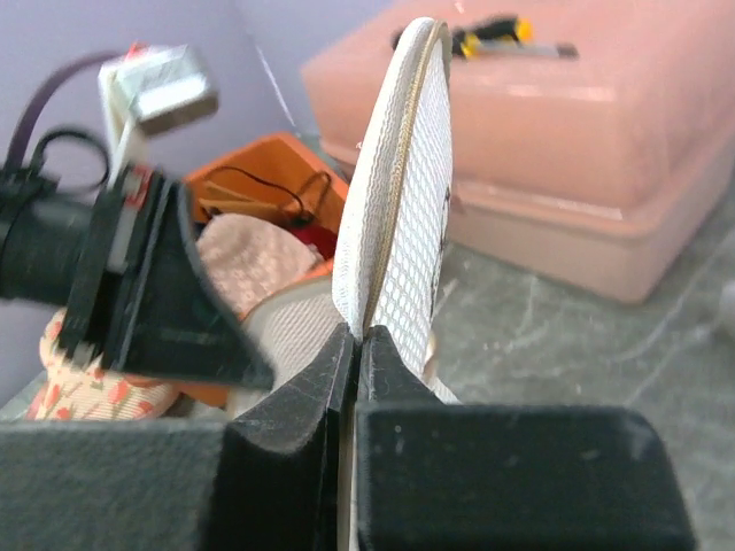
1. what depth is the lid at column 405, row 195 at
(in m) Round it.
0.14 meters
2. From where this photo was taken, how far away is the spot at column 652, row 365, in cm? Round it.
39 centimeters
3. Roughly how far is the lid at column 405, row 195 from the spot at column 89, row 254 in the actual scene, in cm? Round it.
16 centimeters
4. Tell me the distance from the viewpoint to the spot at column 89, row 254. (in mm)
223 millimeters
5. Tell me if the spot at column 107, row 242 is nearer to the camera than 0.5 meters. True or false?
true
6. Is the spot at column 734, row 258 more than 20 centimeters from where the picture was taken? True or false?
true
